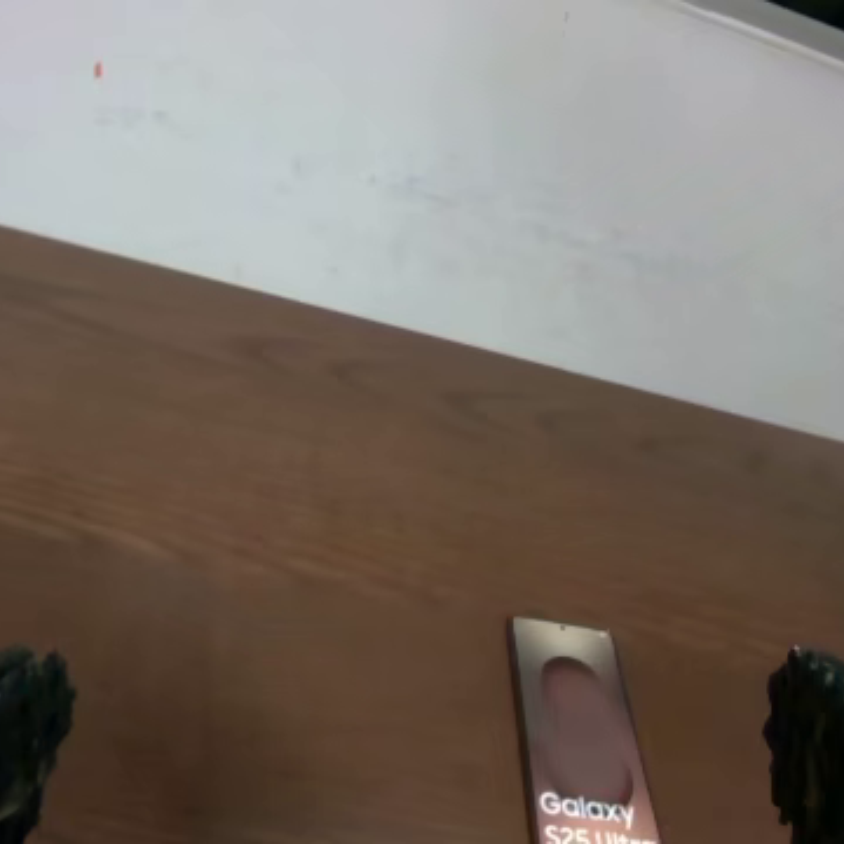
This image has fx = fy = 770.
For the jaws to reach the phone at (x=582, y=758), they need to travel 9.8 cm right, 30.7 cm down and 24.8 cm forward.
